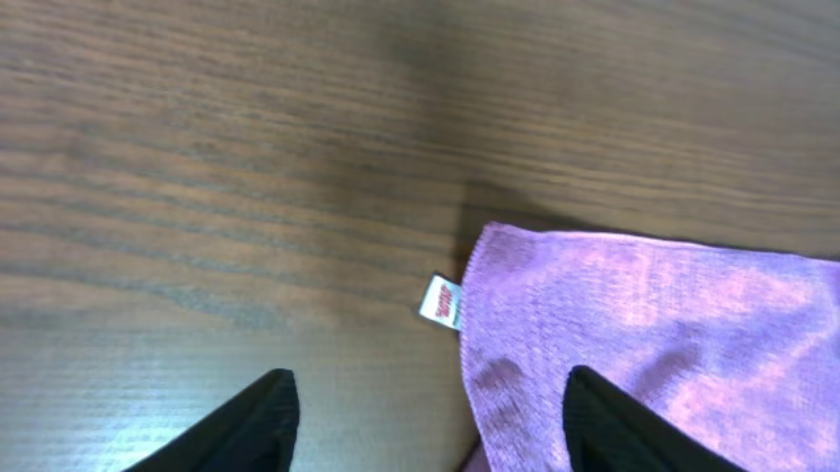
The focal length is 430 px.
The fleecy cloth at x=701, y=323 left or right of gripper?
Right

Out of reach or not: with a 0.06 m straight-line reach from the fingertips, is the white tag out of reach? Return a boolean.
True

